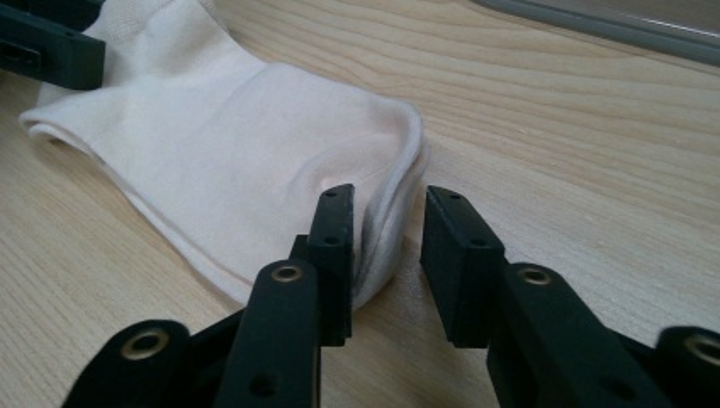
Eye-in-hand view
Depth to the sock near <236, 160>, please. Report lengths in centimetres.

Roughly 12.9 cm from the viewpoint.

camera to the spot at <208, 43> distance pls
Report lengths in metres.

About 0.160 m.

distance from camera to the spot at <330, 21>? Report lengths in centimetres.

It's 18.1 cm away.

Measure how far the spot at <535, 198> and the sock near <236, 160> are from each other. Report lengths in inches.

Around 4.0 in.

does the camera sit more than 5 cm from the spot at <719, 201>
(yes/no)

Yes.

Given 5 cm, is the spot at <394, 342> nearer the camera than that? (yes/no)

No.

